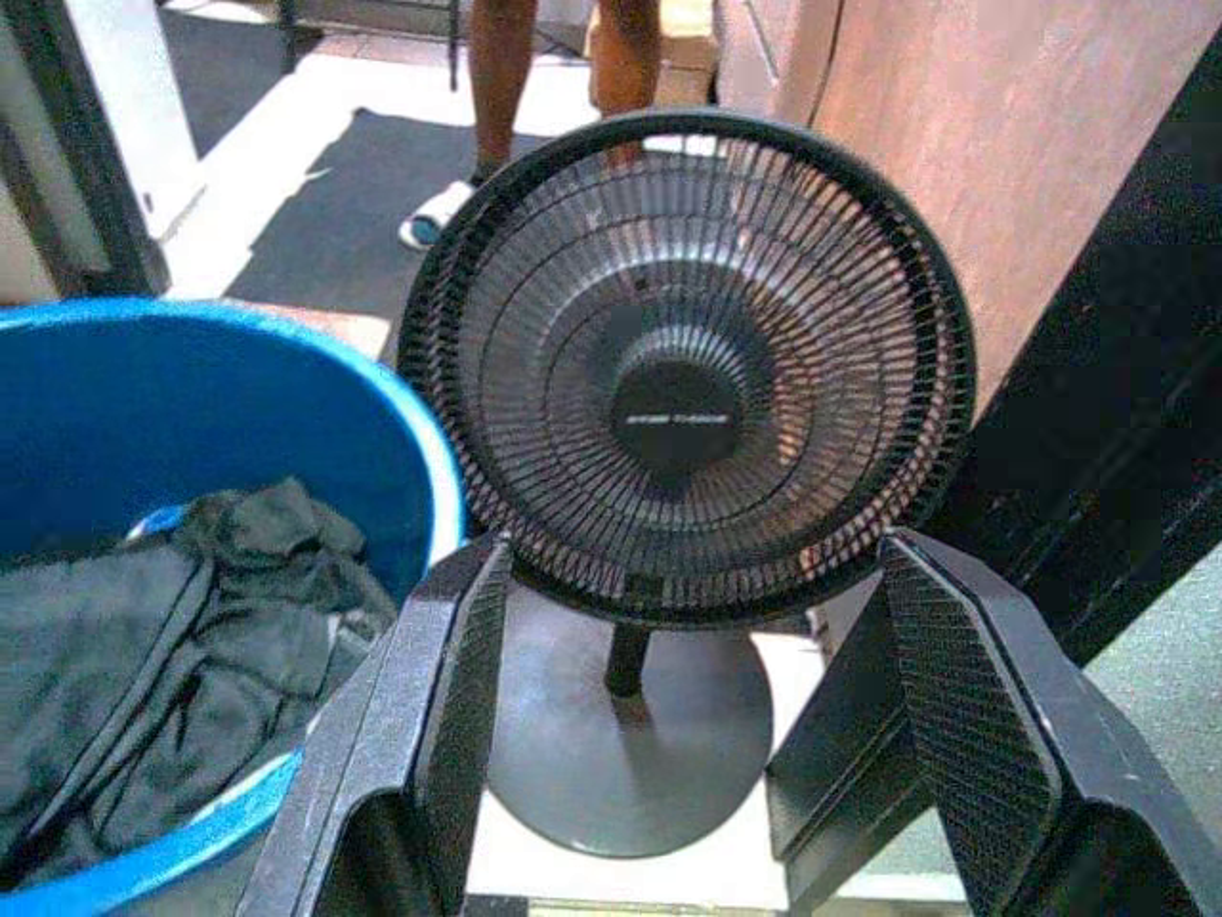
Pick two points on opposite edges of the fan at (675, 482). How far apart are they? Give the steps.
True size ≈ 34.4 cm
Edges: (406, 308), (843, 590)
Size in the image = sqrt((843 - 406)^2 + (590 - 308)^2) = 520 px
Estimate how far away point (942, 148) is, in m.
0.70
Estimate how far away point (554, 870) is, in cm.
75.0
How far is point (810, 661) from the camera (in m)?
0.93
